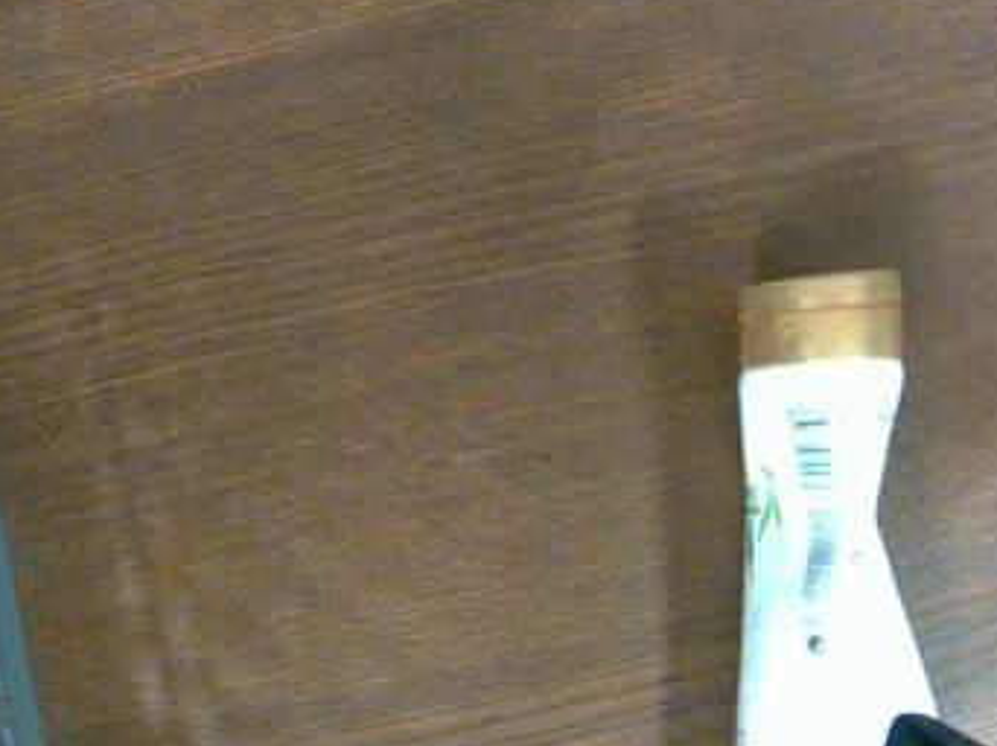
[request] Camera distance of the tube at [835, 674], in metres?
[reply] 0.296 m
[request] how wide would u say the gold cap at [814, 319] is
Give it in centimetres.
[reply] 2.5 cm
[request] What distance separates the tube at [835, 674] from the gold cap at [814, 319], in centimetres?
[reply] 11.2 cm
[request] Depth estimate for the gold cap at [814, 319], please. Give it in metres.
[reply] 0.293 m
